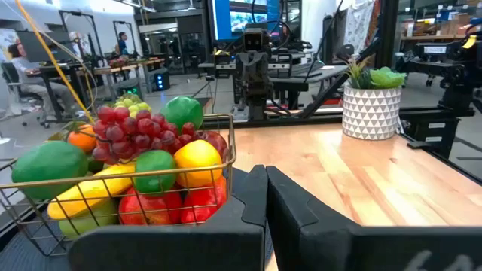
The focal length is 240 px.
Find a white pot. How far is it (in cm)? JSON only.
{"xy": [370, 105], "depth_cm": 57.5}
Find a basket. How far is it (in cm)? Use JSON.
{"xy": [47, 245], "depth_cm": 32.4}
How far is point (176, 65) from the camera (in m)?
5.671
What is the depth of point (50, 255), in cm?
30.7
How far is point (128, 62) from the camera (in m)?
4.868
